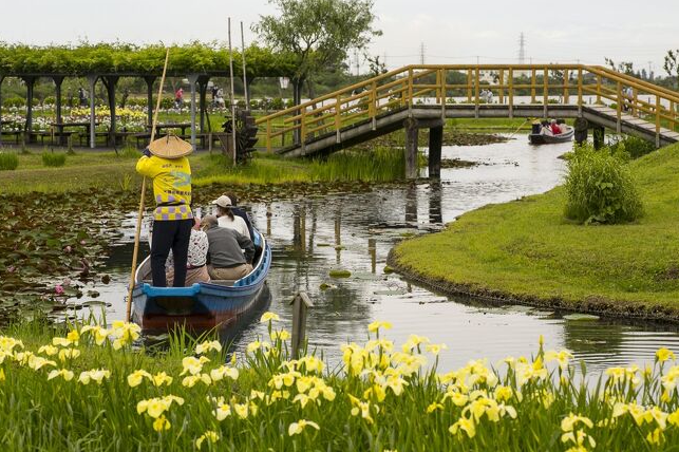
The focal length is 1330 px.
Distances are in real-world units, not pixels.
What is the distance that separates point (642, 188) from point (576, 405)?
59.6ft

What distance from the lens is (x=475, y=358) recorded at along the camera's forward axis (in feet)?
44.0

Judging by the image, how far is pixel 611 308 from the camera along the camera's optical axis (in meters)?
16.2

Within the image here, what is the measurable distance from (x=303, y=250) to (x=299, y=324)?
43.4 feet

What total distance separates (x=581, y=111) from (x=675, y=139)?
11.9 ft

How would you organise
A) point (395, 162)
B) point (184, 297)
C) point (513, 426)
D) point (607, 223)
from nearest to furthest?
point (513, 426) → point (184, 297) → point (607, 223) → point (395, 162)

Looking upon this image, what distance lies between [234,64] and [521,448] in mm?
34890

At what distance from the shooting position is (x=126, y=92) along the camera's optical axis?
7238 cm

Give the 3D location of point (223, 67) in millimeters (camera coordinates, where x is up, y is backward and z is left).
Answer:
(4894, -40999, 3577)

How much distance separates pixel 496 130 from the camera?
258 ft

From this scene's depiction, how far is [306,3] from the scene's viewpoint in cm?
5037

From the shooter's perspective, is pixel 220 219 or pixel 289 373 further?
pixel 220 219

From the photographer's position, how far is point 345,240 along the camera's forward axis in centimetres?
2375

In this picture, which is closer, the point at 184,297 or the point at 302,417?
the point at 302,417

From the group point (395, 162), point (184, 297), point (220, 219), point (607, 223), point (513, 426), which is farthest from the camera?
point (395, 162)

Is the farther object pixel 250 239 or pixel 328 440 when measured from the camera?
pixel 250 239

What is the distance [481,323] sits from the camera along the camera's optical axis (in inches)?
615

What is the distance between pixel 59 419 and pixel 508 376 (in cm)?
259

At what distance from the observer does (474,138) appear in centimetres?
6587

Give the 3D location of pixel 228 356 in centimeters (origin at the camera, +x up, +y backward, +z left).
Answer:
(-138, -1410, 117)

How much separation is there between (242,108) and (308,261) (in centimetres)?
1821

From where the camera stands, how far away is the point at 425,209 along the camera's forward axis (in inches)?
1155

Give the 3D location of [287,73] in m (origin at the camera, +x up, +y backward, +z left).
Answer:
(4.95, -43.19, 1.68)
